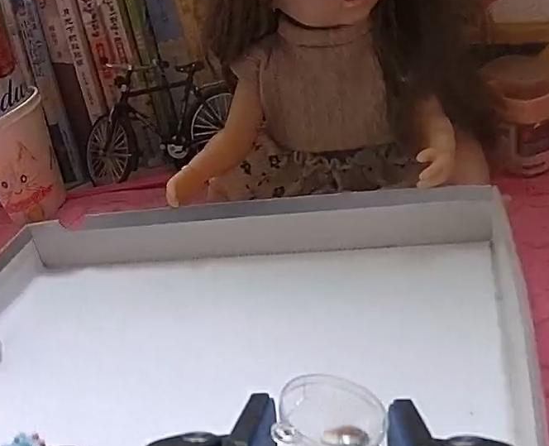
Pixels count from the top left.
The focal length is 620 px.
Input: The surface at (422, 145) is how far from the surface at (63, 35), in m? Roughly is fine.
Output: 0.34 metres
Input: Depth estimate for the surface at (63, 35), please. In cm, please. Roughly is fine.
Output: 50 centimetres
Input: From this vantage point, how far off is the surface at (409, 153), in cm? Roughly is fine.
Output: 37 centimetres
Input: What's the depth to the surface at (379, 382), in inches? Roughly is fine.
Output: 10 inches
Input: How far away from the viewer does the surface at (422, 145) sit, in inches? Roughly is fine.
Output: 14 inches
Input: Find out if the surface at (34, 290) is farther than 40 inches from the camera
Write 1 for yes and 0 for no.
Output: 0
